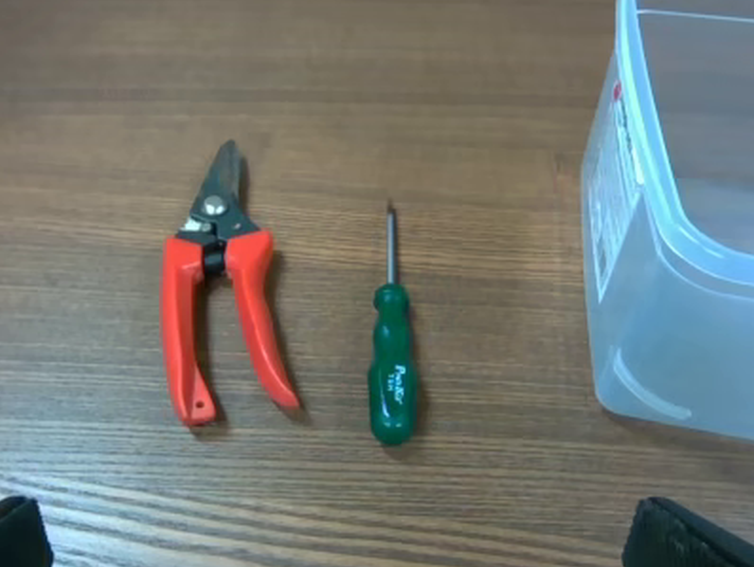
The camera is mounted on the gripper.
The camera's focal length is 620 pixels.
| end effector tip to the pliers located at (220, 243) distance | 0.209 m |
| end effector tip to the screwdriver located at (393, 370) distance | 0.141 m |
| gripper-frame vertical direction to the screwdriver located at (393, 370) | down |
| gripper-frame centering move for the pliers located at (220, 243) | 0.056 m left; 0.026 m down |
